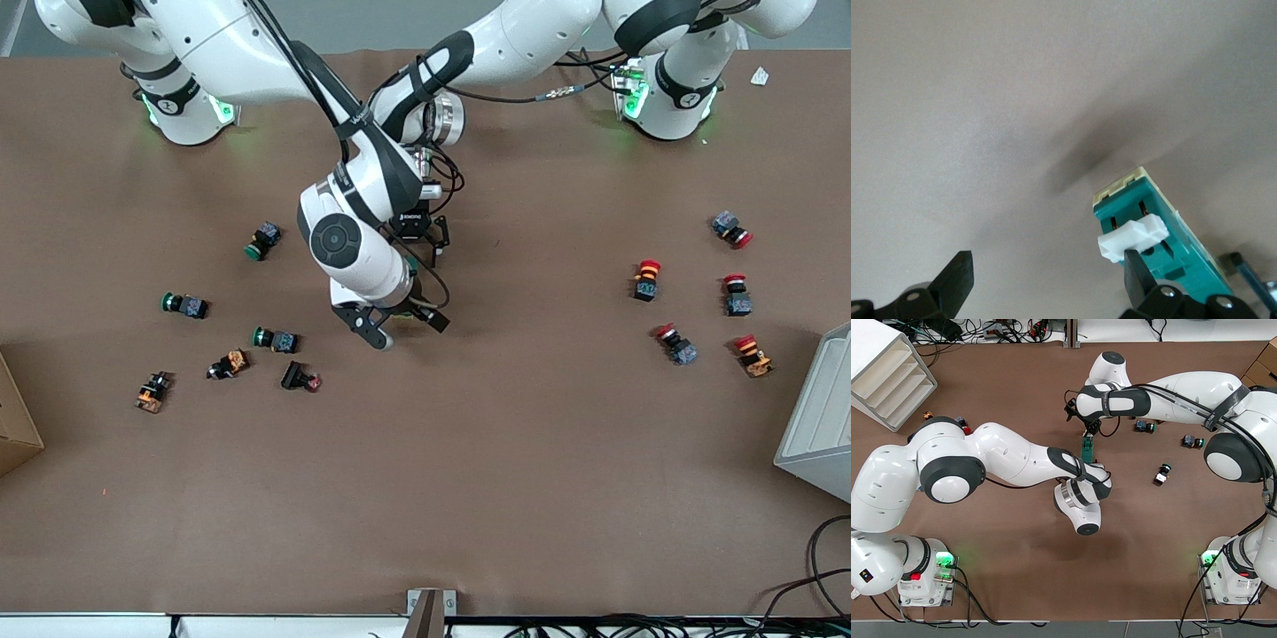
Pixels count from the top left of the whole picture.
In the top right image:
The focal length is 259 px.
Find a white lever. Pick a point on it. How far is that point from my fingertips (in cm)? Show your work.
Where the fingertips would meet: at (1048, 254), depth ~ 16.4 cm
White lever: at (1132, 238), depth ~ 14.8 cm
Forward = object depth - fingertip depth = 14.8 - 16.4 = -1.6 cm
Right of the fingertips ~ 4.9 cm
Down from the fingertips ~ -1.5 cm
Total distance = sqrt(forward**2 + right**2 + down**2) = sqrt((-1.6)**2 + 4.9**2 + (-1.5)**2) = 5.4 cm
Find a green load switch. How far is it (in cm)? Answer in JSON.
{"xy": [1186, 259], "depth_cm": 17.1}
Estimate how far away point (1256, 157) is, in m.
0.171
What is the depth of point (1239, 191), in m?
0.182
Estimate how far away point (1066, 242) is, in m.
0.220
